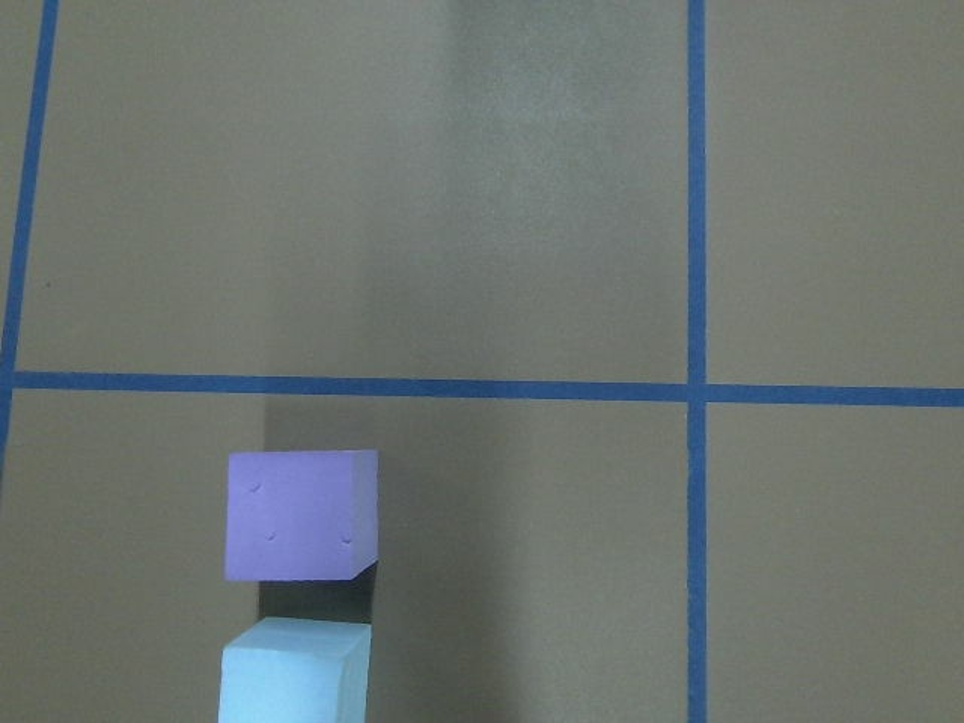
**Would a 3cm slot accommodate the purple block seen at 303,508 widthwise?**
No.

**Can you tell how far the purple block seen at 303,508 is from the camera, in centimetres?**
33.3cm.

